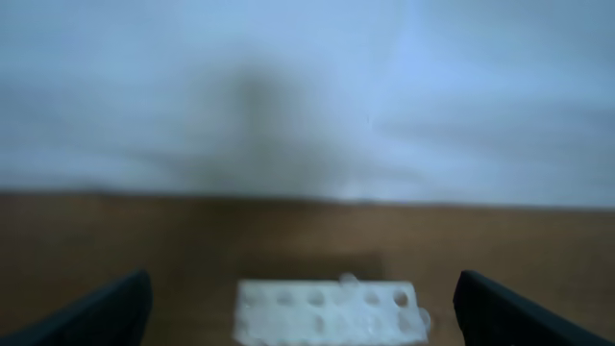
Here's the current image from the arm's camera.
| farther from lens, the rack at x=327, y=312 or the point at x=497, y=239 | The point at x=497, y=239 |
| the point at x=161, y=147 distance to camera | 37.3 cm |
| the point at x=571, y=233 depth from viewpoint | 47.0 cm |
